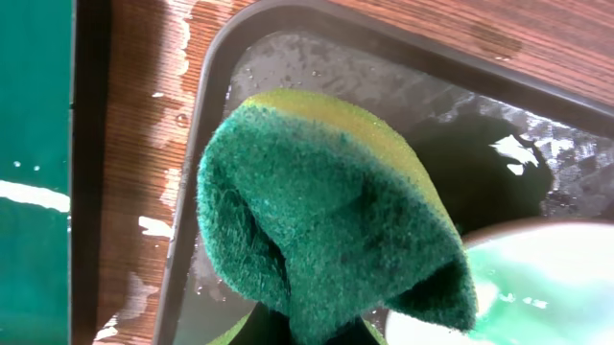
Depth of the tray located at (499, 144) from the viewer? Around 19.2 cm
depth of the sponge located at (326, 211) Around 6.9 cm
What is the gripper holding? It is holding a green and yellow sponge.
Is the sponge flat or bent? Bent and pinched
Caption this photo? Gripper squeezing a two-tone sponge over a grey tray
